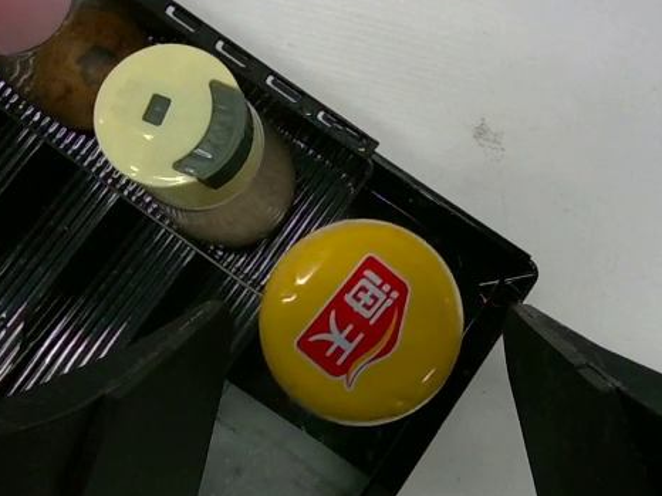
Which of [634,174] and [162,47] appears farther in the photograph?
[634,174]

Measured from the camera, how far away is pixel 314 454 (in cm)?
26.8

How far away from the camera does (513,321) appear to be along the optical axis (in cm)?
13.7

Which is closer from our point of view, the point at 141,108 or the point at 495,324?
the point at 141,108

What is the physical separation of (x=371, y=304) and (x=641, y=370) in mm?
48

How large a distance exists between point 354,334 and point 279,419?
7.79 inches

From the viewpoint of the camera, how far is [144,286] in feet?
0.86

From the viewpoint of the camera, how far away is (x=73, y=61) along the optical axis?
22.7 centimetres

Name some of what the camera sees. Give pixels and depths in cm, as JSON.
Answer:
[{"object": "pale-yellow-capped bottle", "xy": [185, 125], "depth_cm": 17.3}]

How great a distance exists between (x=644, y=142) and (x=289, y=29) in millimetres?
196

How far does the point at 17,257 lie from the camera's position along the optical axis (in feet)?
0.87

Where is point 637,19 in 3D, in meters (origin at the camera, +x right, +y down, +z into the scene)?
(0.166, -0.124, 0.290)

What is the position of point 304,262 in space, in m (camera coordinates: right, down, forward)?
(-0.004, 0.002, 0.090)

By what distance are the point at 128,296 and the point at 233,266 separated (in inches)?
1.96

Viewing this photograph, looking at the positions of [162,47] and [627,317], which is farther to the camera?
[627,317]

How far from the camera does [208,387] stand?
13.2cm

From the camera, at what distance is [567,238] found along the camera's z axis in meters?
0.28

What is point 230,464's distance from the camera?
26.8 centimetres
